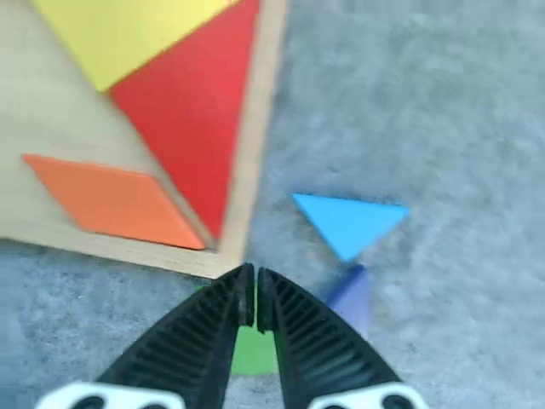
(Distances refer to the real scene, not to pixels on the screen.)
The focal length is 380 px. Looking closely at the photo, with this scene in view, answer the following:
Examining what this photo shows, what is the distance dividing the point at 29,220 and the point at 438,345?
0.18 metres

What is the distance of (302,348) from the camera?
0.09 metres

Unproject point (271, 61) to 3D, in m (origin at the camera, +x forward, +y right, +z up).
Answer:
(0.144, -0.004, 0.054)

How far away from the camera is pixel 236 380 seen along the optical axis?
16.4 cm

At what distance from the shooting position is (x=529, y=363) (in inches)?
6.71

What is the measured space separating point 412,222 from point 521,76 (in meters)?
0.07

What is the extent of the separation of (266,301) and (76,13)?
0.12 meters

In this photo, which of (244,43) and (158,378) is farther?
(244,43)

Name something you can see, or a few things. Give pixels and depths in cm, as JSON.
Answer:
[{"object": "tray", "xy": [255, 146], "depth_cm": 14.7}, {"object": "blue triangle", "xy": [348, 222], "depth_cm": 15.1}]

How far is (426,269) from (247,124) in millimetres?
96

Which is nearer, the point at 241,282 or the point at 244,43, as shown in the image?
the point at 241,282

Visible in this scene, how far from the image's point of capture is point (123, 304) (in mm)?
159

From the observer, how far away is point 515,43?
156mm

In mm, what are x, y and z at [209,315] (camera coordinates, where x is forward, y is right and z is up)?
(101, -19, -29)

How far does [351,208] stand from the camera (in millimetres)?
151

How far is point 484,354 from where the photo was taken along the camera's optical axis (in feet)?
0.55

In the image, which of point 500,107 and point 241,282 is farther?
point 500,107

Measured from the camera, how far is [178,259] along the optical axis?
0.491 ft
